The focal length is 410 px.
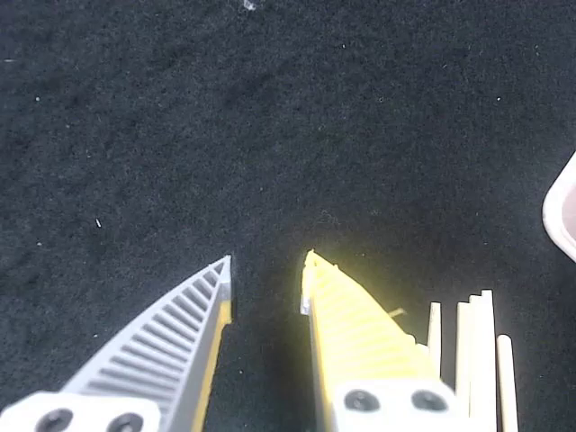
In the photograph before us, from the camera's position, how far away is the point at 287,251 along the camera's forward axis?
17.3 cm

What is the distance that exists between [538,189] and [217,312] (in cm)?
16.8

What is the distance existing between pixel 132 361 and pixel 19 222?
0.104 m

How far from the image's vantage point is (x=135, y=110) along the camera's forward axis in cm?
17.2

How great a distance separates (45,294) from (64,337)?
0.70 inches

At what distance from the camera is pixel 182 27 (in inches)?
7.10

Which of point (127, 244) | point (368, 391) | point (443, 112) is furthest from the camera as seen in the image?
point (443, 112)

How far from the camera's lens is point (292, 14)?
190 millimetres

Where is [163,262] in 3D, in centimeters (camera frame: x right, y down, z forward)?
(-4.6, 2.1, 16.5)

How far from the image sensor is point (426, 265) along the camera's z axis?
18.1 cm

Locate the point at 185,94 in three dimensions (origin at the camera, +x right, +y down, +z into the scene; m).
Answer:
(-0.039, -0.050, 0.176)

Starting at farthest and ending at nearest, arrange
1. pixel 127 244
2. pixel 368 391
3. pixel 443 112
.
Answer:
pixel 443 112, pixel 127 244, pixel 368 391

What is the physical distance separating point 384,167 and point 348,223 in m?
0.031

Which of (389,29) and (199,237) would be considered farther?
(389,29)

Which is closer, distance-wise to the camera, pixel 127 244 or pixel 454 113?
pixel 127 244

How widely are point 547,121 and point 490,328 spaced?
10.6 centimetres

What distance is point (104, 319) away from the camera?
158 millimetres

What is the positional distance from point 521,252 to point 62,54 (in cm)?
21.9

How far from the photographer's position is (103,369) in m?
0.083

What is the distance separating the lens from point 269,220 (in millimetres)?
174

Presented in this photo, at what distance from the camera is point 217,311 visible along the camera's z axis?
11.1 centimetres

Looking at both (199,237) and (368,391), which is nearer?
(368,391)

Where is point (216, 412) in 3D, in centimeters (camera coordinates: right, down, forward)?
(-2.4, 7.8, 15.9)
